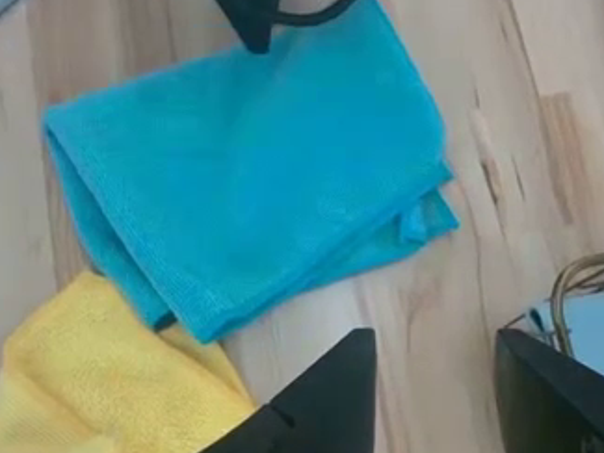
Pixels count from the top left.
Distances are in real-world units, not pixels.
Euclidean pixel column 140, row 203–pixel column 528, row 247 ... 229 mm
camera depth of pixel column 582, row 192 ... 377 mm
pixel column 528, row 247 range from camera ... 363 mm
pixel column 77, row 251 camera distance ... 333 mm
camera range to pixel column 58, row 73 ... 358 mm
